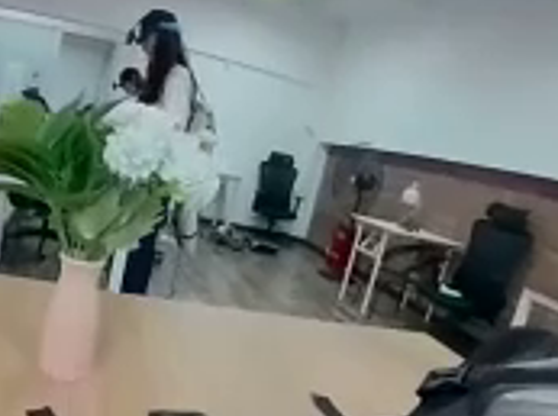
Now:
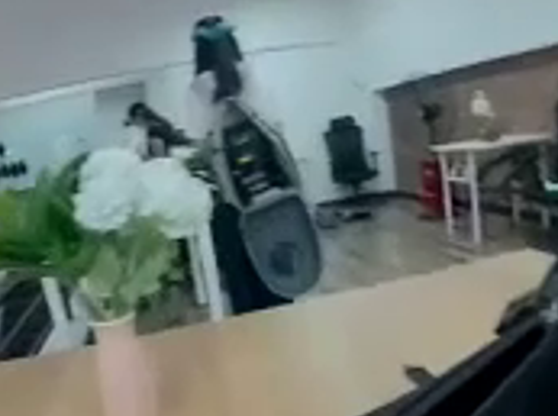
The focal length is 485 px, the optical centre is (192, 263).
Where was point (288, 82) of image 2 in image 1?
[247, 102]
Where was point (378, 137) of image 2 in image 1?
[309, 185]
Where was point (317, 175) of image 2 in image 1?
[241, 197]
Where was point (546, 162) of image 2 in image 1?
[448, 267]
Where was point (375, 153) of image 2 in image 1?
[300, 198]
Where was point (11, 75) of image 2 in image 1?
out of view
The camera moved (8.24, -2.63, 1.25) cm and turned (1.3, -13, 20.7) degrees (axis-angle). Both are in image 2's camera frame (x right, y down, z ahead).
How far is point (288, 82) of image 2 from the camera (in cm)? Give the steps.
In image 1: (247, 102)
Lens distortion: too large to triangulate
Estimated depth ≈ 539.1 cm
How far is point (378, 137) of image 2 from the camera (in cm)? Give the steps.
In image 1: (309, 185)
Lens distortion: too large to triangulate
Estimated depth ≈ 539.3 cm
